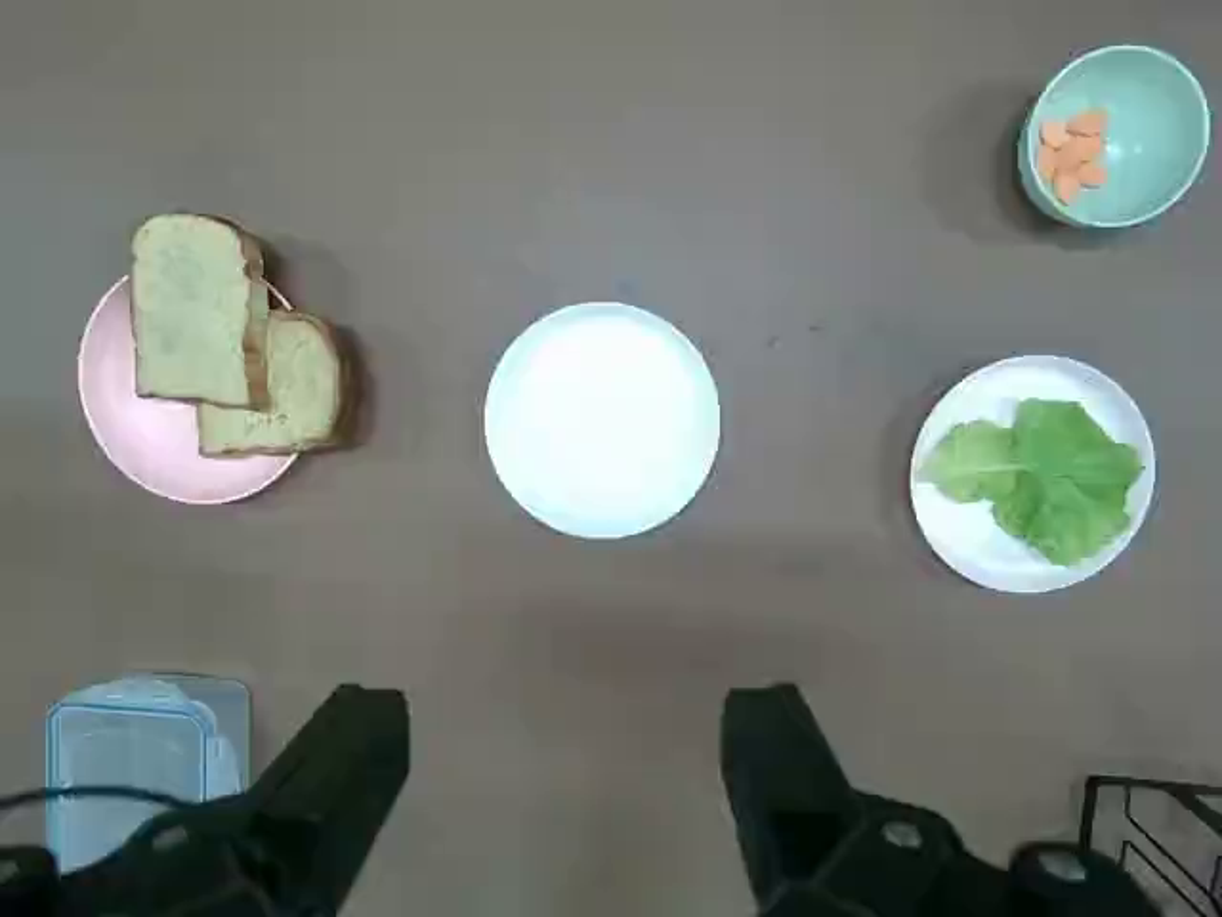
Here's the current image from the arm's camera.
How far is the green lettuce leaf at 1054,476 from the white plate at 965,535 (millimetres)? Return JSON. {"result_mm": 80}
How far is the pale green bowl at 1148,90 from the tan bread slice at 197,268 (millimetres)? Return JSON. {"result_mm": 711}
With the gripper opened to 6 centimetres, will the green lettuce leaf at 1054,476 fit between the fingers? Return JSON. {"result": false}
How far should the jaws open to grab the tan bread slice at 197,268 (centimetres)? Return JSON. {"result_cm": 11}
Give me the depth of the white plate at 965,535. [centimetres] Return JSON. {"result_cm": 59}
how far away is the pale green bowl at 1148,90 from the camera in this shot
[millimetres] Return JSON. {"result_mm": 530}
